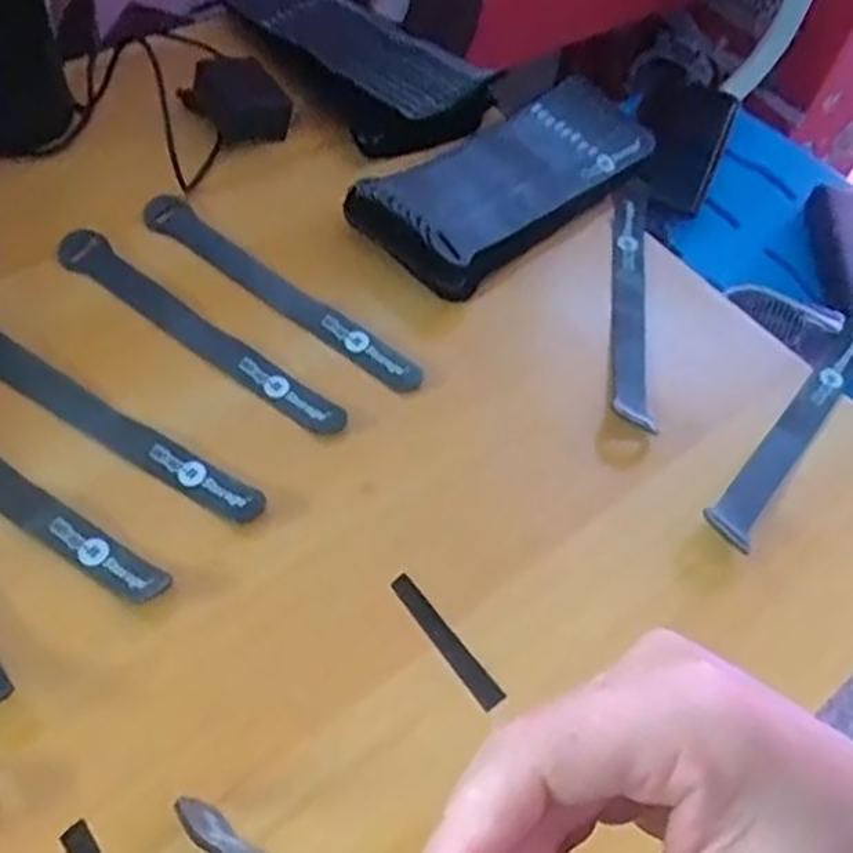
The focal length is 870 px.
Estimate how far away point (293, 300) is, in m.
0.492
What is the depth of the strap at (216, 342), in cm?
47.3
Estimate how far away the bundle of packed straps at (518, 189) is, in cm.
55.0
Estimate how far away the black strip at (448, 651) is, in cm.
37.6
